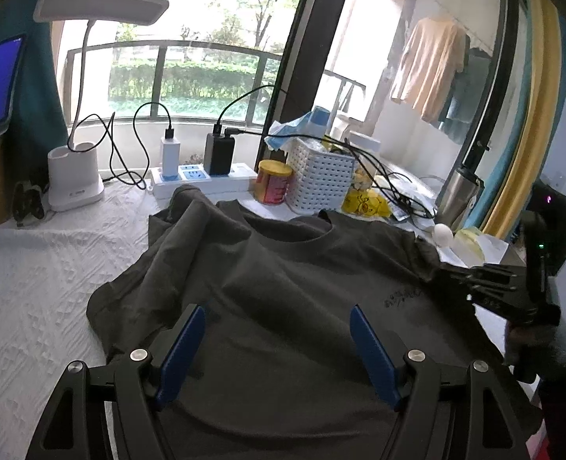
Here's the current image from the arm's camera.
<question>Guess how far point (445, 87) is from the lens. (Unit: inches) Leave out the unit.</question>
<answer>39.3</answer>
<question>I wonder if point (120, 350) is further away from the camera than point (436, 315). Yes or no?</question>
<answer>no</answer>
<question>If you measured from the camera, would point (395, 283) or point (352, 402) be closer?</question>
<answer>point (352, 402)</answer>
